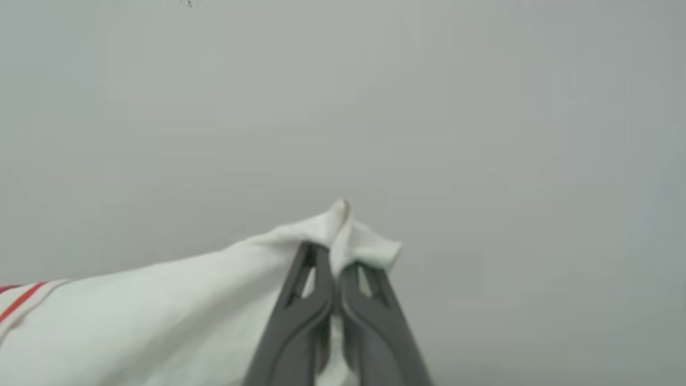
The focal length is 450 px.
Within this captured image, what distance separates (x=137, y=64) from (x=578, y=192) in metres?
0.598

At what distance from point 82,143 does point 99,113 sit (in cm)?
6.6

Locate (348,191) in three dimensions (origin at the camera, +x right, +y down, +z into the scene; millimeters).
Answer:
(8, -3, 606)

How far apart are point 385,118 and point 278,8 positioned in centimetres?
18.3

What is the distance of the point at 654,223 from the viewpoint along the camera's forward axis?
537 millimetres

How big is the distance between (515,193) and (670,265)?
8.35 inches

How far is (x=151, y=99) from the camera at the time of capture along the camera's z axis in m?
0.626

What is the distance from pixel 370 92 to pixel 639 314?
1.498ft

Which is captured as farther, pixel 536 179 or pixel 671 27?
pixel 536 179

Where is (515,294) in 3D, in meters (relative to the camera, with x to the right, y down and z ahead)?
(0.237, 0.139, 0.611)

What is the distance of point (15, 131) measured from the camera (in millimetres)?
701

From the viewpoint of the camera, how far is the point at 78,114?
661mm

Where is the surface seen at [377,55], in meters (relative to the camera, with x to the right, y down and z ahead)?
(0.040, -0.163, 0.537)

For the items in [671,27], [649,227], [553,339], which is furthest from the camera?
[553,339]

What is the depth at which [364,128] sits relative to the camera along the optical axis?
573 millimetres

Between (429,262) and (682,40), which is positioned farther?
(429,262)

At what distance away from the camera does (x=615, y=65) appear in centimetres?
48.7

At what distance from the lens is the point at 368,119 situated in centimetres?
56.8

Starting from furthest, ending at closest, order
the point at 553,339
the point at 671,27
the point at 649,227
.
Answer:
the point at 553,339
the point at 649,227
the point at 671,27

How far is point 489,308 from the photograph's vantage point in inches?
24.68

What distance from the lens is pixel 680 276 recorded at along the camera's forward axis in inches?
21.76

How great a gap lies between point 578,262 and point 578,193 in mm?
96

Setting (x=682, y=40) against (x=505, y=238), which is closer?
(x=682, y=40)
